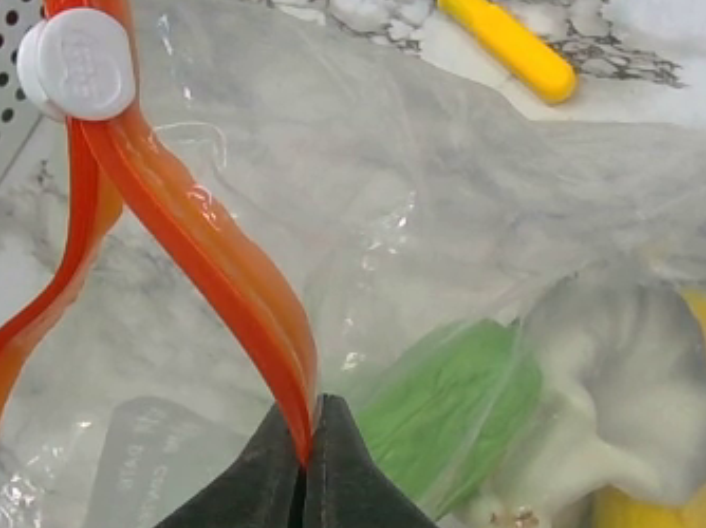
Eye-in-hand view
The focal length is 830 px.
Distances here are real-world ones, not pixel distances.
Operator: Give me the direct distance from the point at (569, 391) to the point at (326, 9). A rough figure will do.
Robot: approx. 28 centimetres
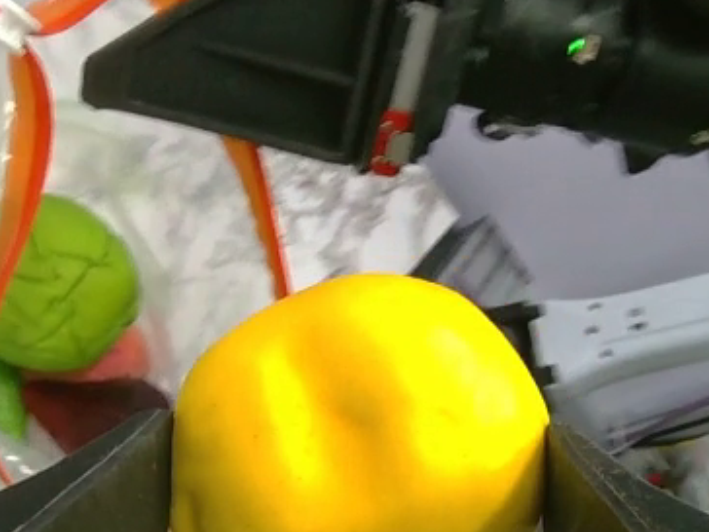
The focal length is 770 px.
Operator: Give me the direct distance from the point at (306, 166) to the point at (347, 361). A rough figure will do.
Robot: approx. 55 centimetres
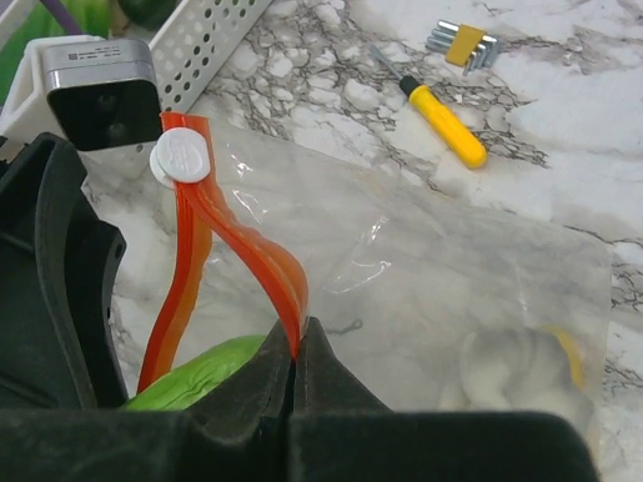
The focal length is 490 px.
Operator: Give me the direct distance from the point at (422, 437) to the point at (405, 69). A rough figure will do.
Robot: approx. 43 centimetres
